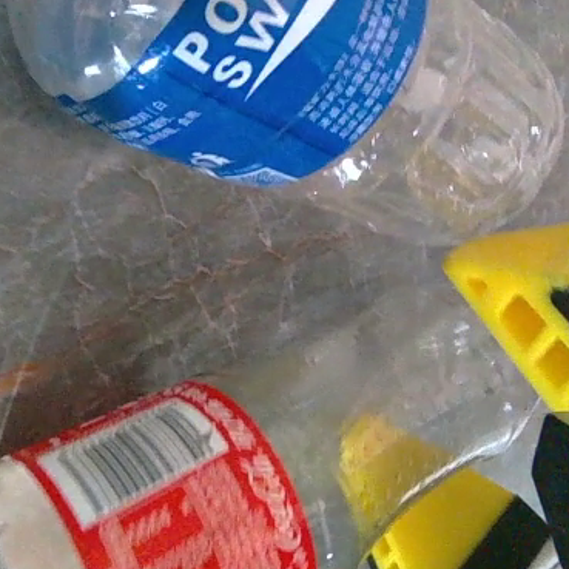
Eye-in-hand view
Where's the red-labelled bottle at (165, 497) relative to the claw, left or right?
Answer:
left
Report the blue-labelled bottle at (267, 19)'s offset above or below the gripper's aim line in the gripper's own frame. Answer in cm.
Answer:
up: 6.0
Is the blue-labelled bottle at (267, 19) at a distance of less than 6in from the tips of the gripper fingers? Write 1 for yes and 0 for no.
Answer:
1
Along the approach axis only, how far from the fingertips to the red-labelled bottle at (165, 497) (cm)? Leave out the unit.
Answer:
0.7
